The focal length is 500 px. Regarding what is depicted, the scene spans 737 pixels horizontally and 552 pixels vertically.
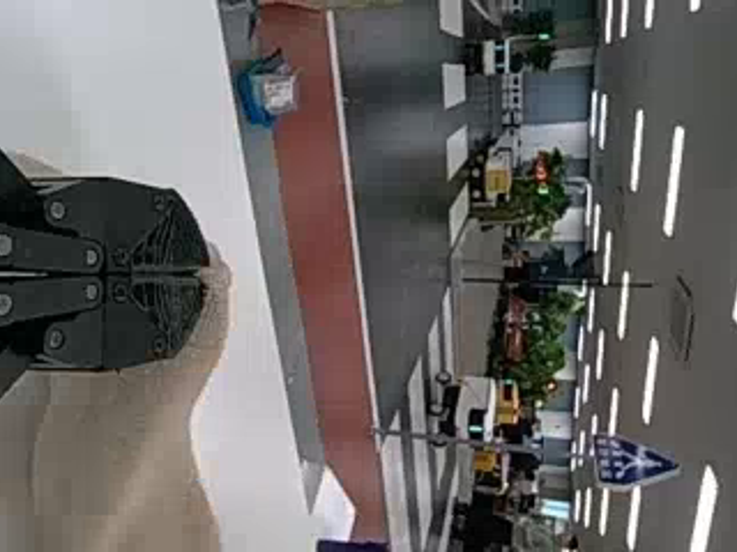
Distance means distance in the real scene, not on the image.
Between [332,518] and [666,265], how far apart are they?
538.3 cm

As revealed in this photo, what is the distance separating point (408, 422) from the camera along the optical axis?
4.733 meters

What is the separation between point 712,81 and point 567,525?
846.0 cm

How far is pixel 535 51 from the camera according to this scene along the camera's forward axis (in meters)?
12.478

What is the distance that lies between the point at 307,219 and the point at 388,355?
1597 mm

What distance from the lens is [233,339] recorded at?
1.951ft

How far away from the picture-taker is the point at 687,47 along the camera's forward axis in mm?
5363

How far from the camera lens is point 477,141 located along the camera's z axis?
9.181 meters

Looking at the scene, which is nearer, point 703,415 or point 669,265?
point 703,415

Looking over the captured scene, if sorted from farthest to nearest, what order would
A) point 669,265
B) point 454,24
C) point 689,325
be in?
point 454,24 > point 669,265 > point 689,325

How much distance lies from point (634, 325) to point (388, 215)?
5269 millimetres

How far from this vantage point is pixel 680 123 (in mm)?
5552

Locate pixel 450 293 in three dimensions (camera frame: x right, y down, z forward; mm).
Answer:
(1111, 234, 6769)

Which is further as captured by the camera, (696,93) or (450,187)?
(450,187)

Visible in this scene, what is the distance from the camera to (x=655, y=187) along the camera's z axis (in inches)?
260.86

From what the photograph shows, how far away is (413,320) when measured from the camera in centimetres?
487.7

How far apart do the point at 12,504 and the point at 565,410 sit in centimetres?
1233.4

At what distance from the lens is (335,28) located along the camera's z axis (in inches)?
116.54

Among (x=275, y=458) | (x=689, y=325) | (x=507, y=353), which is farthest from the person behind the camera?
(x=507, y=353)

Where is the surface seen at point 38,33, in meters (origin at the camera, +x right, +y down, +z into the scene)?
(-0.236, -0.174, 0.355)

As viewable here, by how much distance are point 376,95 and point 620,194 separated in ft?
22.871

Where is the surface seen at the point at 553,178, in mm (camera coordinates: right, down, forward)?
(3481, -1839, 9283)

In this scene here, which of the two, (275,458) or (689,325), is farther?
(689,325)
